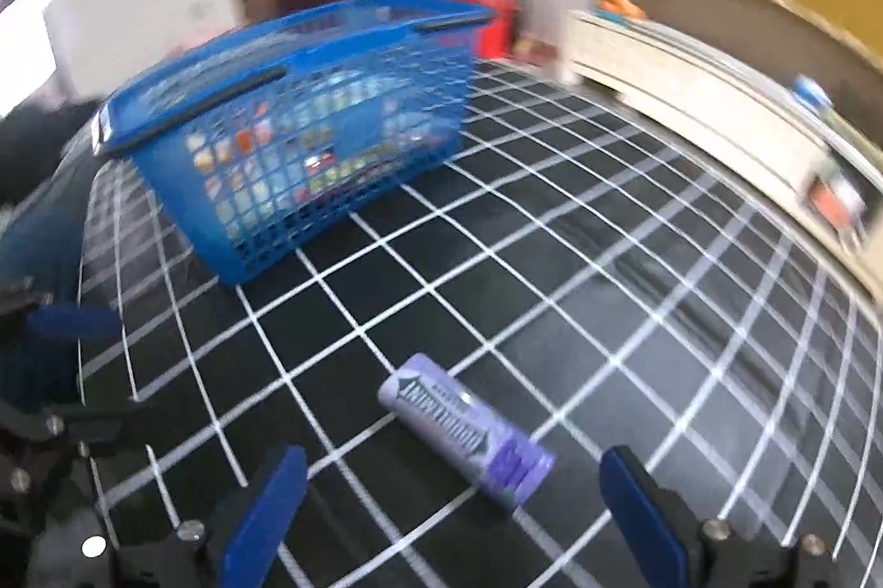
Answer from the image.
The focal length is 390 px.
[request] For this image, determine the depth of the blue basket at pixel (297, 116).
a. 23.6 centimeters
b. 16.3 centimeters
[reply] b
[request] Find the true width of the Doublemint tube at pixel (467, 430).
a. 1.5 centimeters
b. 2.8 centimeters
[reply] b
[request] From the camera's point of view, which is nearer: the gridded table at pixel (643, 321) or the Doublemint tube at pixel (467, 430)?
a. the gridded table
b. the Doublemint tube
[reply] b
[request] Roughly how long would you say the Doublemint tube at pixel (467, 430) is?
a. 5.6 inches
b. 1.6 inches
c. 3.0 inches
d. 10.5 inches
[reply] c
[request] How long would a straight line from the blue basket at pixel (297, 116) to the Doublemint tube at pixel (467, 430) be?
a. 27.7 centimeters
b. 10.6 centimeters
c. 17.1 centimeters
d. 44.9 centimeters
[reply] c
